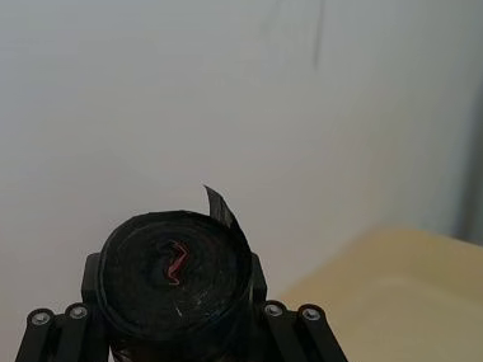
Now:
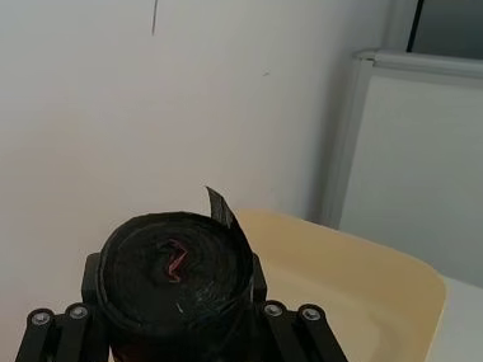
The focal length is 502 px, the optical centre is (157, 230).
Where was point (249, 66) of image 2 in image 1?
[395, 94]
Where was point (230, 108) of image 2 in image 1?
[376, 133]
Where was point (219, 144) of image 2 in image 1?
[364, 166]
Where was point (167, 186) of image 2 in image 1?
[316, 202]
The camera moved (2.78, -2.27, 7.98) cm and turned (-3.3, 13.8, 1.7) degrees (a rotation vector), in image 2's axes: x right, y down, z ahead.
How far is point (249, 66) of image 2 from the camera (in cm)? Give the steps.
Same point in image 1: (395, 94)
Lens distortion: small
Corrected for the turn = (395, 94) rotated by (3.3, -13.8, -1.7) degrees = (258, 69)
Parallax in x = 258 - 249 = 9 px, too small to triangulate
Depth ≈ 56.5 cm
